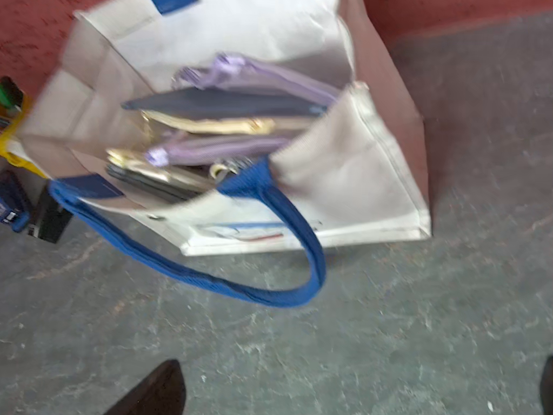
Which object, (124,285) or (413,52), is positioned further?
(124,285)

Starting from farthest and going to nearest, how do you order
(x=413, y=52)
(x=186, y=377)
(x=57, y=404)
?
(x=57, y=404) → (x=413, y=52) → (x=186, y=377)

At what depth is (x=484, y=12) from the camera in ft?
1.49

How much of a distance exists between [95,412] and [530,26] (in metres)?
0.69

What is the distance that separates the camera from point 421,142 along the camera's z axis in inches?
16.19

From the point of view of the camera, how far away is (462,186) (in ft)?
1.25

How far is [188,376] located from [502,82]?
493mm

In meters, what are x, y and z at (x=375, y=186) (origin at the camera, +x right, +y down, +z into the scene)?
(0.085, -0.016, 0.297)

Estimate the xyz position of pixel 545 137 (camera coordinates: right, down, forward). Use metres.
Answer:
(0.304, -0.073, 0.355)

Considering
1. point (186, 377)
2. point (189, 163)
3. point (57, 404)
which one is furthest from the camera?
point (57, 404)

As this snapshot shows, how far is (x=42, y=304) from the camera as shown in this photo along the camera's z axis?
0.60m

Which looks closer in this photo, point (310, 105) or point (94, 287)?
point (310, 105)

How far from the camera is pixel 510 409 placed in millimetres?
293

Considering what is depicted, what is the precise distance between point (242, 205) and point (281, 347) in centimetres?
21.7

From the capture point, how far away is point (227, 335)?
447mm

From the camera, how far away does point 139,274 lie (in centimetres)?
54.3

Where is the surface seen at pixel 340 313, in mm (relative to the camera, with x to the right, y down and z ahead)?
(72, 105, 395)

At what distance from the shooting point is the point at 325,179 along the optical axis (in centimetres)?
26.4

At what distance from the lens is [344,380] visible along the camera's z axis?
0.37 m

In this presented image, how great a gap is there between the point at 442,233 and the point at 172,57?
1.109 feet

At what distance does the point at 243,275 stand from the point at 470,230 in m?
0.27

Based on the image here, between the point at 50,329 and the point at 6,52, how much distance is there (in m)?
0.47

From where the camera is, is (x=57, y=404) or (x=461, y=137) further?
(x=57, y=404)
